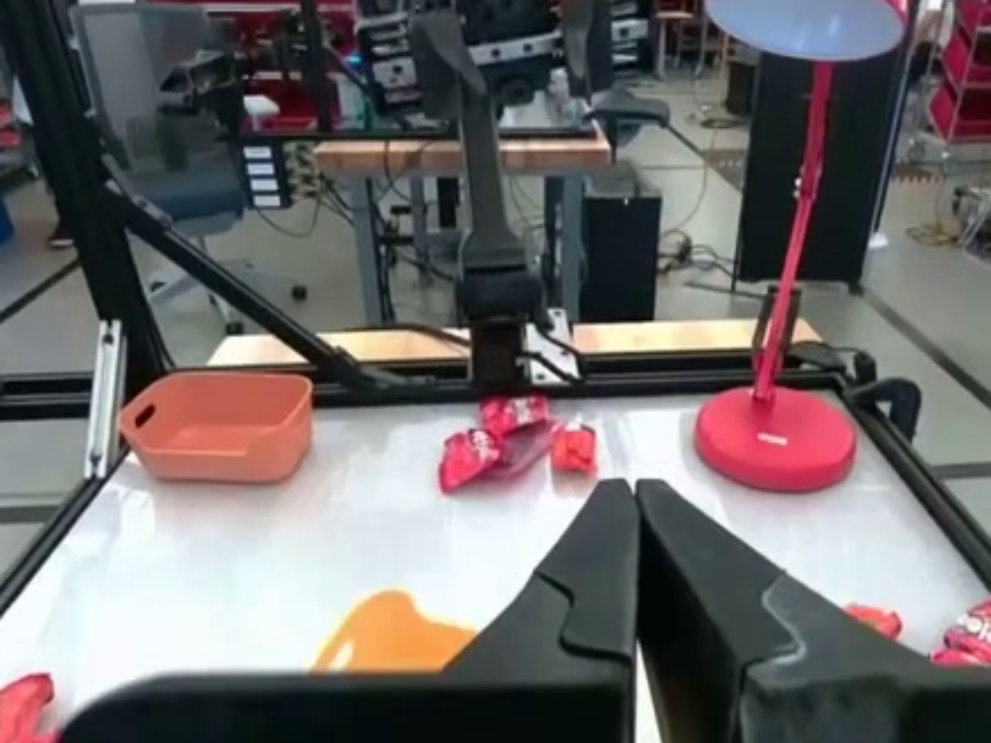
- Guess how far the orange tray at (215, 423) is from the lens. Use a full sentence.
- The orange tray at (215, 423) sits 707mm from the camera.
